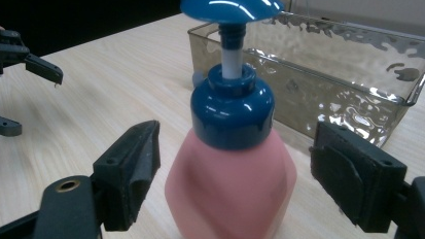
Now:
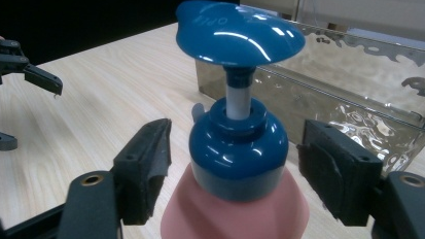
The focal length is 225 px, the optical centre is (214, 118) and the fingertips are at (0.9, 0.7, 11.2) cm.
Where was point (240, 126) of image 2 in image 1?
[233, 83]
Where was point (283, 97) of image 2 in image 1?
[276, 82]
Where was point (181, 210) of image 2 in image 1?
[183, 173]
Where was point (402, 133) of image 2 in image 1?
[383, 107]
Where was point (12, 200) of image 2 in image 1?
[20, 181]
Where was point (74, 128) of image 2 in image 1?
[76, 116]
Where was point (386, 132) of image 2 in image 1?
[368, 108]
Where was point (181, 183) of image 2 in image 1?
[182, 149]
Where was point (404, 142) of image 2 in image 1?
[385, 115]
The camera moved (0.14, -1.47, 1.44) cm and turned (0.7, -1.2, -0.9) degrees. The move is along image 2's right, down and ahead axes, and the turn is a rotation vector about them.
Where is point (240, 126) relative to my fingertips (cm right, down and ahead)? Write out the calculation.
Match in image 1: (233, 83)
Lens distortion: small
Without the rotation = (233, 83) rotated by (-0.7, 1.2, 0.9) degrees = (238, 86)
Shift in y = 86 - 126 = -40 px
Pixels from centre = 86 - 118 = -32 px
Depth = (focal length × move down - pixels from centre × move ahead) / shift = (225 × (-1.47) - (-32) × 1.44) / (-40) = (-330.75 - (-46.08)) / (-40) = -284.67 / (-40) = 7.1 cm
Right of the camera = (x - centre x) × depth / focal length = (240 - 214) × 7.1 / 225 = 0.8 cm
Down from the camera = (y - centre y) × depth / focal length = (126 - 118) × 7.1 / 225 = 0.3 cm
From the fingertips = (right, down, depth) - fingertips = (0.8, 0.3, 7.1) - (0.9, 0.7, 11.2) = (-0.1, -0.4, -4.1) cm
Between the fingers? maybe
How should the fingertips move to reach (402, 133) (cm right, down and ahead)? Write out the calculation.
Match in image 1: (383, 107)
Lens distortion: small
Without the rotation = (383, 107) rotated by (-0.7, 1.2, 0.9) degrees = (391, 112)
Shift in y = 112 - 133 = -21 px
Pixels from centre = 112 - 118 = -6 px
Depth = (focal length × move down - pixels from centre × move ahead) / shift = (225 × (-1.47) - (-6) × 1.44) / (-21) = (-330.75 - (-8.64)) / (-21) = -322.11 / (-21) = 15.3 cm
Right of the camera ≈ 13.0 cm
Down from the camera ≈ 1.0 cm
From the fingertips = (right, down, depth) - fingertips = (13.0, 1.0, 15.3) - (0.9, 0.7, 11.2) = (12.1, 0.3, 4.1) cm
Between the fingers? no
